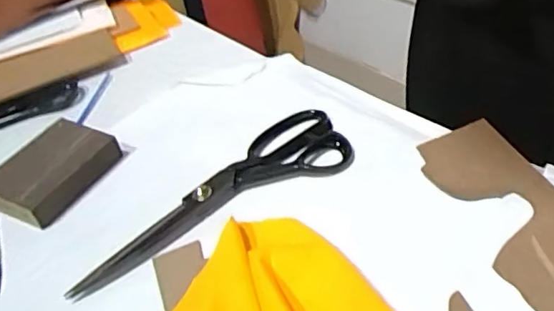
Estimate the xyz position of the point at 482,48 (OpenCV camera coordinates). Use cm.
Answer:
(17.8, -9.2, 46.1)

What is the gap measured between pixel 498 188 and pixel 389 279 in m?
0.12

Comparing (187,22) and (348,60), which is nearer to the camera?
(187,22)

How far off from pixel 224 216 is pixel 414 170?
161mm

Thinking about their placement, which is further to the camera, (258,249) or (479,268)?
(258,249)

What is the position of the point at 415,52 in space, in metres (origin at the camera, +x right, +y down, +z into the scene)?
(0.138, -0.103, 0.536)

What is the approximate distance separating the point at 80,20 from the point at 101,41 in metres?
0.06

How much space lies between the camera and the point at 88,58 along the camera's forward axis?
66.0cm

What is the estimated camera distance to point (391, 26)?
1648 millimetres

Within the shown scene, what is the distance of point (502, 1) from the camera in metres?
0.39

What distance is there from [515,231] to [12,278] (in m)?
0.38

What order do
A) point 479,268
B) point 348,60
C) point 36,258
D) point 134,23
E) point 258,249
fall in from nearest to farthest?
point 479,268, point 258,249, point 36,258, point 134,23, point 348,60

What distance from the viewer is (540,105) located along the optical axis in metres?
0.44

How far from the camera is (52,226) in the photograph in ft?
1.55

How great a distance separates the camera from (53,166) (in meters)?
0.49

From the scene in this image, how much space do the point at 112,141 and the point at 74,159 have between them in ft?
0.12

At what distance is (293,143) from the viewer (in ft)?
1.59

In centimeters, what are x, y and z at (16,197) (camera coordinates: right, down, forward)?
(-21.3, 3.5, 47.0)

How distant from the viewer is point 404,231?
15.82 inches

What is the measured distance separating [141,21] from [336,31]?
3.608 feet

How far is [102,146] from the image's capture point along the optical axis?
505 mm

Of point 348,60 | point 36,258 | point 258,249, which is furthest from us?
point 348,60
